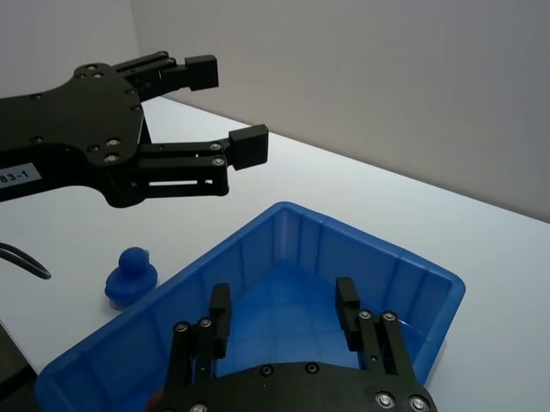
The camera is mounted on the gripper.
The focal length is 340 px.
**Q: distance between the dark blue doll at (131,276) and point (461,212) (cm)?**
About 41.2 centimeters

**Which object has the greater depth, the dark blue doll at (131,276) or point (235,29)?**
Point (235,29)

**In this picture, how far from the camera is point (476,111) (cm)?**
About 44.0 centimeters

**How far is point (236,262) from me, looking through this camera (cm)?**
About 30.1 centimeters

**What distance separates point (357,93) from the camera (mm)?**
About 533 millimeters

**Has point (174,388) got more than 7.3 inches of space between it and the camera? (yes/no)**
No

